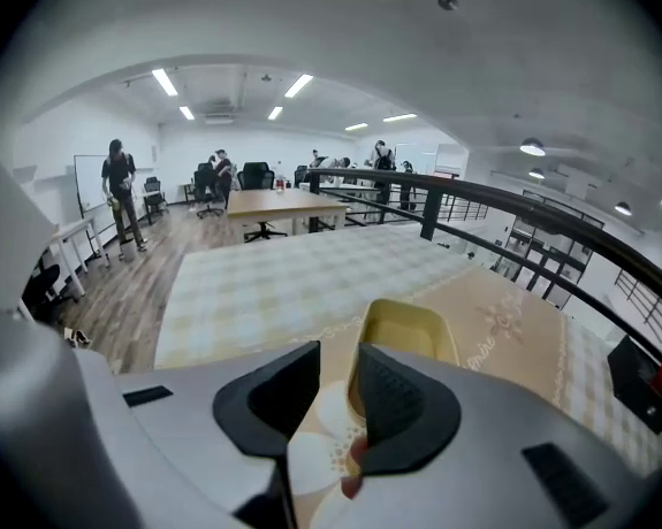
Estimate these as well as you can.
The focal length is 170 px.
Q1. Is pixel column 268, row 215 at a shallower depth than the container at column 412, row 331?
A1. No

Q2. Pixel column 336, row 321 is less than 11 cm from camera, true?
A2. No

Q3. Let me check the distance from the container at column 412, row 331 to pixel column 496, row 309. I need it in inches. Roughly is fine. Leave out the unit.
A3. 9

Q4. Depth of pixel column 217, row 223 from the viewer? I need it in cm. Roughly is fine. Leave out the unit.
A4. 314

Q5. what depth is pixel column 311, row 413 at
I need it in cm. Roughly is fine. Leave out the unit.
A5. 15

